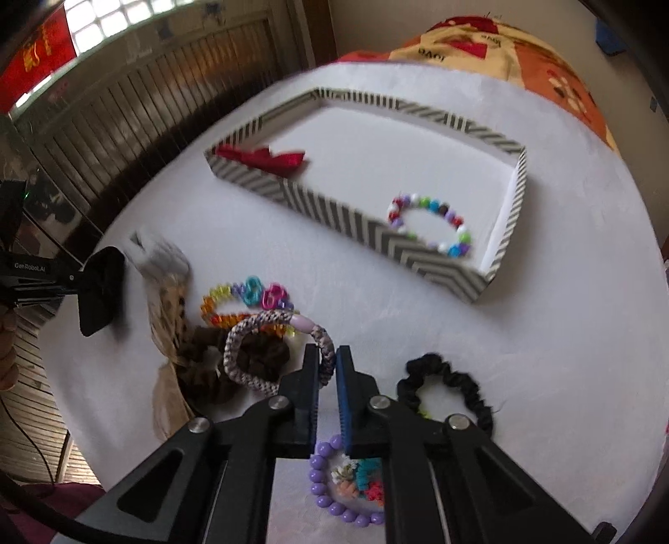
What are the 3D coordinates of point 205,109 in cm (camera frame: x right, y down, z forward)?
(-26.6, -39.9, 43.3)

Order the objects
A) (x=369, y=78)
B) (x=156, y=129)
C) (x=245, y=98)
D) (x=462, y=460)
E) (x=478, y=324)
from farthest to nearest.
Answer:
(x=245, y=98) > (x=156, y=129) > (x=369, y=78) > (x=478, y=324) > (x=462, y=460)

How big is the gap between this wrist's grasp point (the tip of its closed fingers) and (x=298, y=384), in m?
0.042

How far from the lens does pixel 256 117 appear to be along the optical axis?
0.950 ft

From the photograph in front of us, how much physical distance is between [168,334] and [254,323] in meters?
0.078

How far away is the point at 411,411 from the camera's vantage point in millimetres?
69

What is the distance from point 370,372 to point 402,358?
2.3cm

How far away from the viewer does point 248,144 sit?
303mm

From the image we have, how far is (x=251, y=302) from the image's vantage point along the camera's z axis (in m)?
0.185

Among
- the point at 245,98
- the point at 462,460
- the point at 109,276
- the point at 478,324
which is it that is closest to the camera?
the point at 462,460

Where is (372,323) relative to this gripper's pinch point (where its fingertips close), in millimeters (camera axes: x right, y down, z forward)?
(32, -11, 40)

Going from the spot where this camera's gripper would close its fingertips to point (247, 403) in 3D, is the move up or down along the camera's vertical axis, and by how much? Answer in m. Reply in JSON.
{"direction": "down", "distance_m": 0.042}

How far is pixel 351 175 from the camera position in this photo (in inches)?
9.64

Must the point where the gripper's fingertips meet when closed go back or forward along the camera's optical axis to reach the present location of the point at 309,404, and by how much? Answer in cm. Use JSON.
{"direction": "back", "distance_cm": 5.3}

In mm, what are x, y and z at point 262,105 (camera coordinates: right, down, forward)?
(-114, -343, 390)

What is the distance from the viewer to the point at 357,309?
17.6 cm

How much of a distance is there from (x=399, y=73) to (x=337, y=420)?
1.621 feet

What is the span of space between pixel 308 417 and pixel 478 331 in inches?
5.50

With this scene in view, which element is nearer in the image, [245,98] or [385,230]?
[385,230]

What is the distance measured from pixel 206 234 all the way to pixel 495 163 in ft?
1.125

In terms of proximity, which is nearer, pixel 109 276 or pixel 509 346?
pixel 509 346

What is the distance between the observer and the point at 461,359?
0.482 feet

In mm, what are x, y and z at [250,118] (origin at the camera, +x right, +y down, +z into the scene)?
(-128, -296, 370)

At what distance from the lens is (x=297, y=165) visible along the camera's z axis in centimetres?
25.6

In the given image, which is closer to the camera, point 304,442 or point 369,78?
point 304,442

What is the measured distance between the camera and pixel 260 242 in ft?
0.718

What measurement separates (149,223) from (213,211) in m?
0.107
